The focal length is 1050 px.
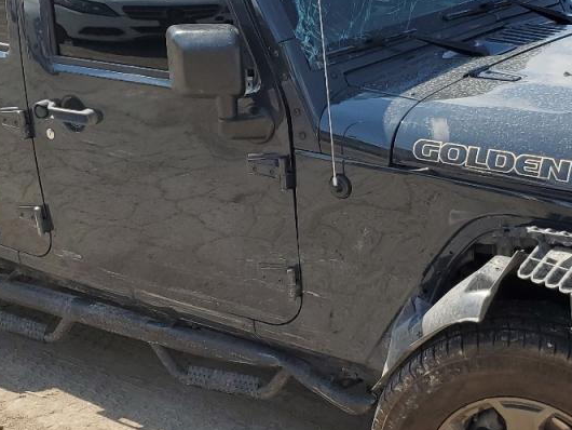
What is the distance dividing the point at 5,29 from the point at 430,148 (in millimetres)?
1782

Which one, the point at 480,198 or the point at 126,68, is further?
the point at 126,68

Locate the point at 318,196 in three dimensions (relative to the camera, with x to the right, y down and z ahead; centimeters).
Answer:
(10, -6, 318)

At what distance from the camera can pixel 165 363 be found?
389 cm

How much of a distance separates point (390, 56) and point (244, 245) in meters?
0.77

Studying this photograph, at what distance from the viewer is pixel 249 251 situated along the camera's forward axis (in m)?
3.41

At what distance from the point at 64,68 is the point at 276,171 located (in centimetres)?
97

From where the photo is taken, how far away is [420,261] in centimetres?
304

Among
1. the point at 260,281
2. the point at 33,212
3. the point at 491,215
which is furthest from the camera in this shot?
the point at 33,212

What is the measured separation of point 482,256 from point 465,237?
0.41 feet

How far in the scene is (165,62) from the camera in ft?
11.3

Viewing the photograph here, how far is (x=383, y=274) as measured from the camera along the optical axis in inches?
123

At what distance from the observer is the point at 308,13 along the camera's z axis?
127 inches

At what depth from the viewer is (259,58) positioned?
3.17m

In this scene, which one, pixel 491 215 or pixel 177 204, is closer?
pixel 491 215

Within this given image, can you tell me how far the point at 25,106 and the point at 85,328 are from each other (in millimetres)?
1474

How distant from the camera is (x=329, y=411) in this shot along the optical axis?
415cm

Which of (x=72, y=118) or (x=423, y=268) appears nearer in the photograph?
(x=423, y=268)

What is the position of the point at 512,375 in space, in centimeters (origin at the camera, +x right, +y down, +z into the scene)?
(61, 43, 281)

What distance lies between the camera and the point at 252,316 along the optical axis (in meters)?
3.51

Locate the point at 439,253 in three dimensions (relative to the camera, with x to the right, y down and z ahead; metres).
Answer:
(0.44, 0.11, 3.00)

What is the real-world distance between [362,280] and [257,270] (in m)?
0.40

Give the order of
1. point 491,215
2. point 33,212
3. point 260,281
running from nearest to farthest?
point 491,215
point 260,281
point 33,212
